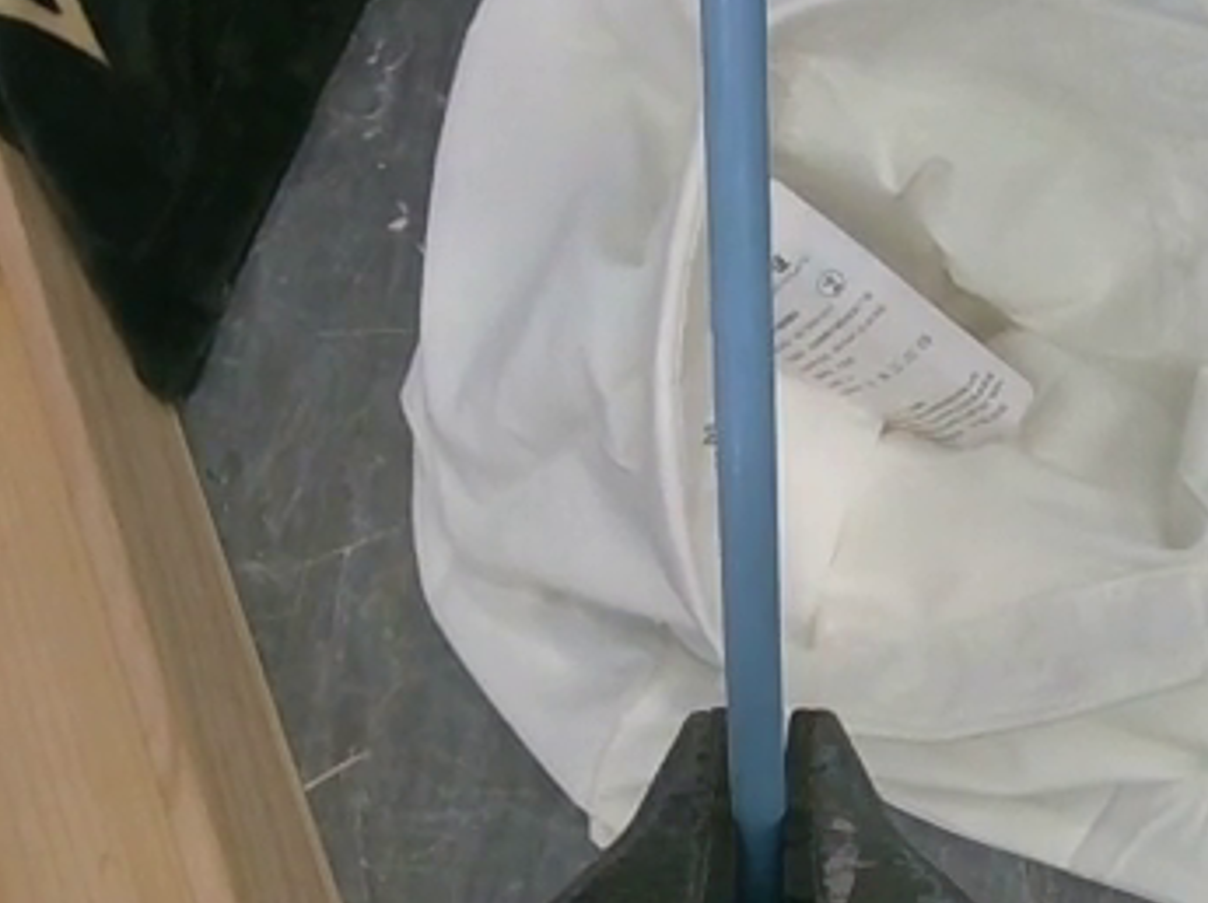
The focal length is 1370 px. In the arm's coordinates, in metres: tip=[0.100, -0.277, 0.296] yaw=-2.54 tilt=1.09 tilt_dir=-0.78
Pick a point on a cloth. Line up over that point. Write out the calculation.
Cloth: at (1073, 677)
Spot straight below the gripper: (1083, 761)
Gap right in the picture ~ 0.005 m
Gap up in the picture ~ 0.020 m
Picture right, in the arm's axes = (cos(yaw), sin(yaw)) = (cos(-2.54), sin(-2.54)) = (-0.824, -0.566)
Picture up, in the arm's axes = (-sin(yaw), cos(yaw)) = (0.566, -0.824)
Move = gap right * picture right + gap up * picture up = 0.005 * (-0.824, -0.566) + 0.020 * (0.566, -0.824) = (0.007, -0.019) m
Goal = tip + move = (0.100, -0.277) + (0.007, -0.019) = (0.107, -0.296) m
Length of the move = sqrt(0.007**2 + (-0.019)**2) = 0.02025 m
Lined up before the move (within 0.02 m)? 0.02025 >= 0.02, so no
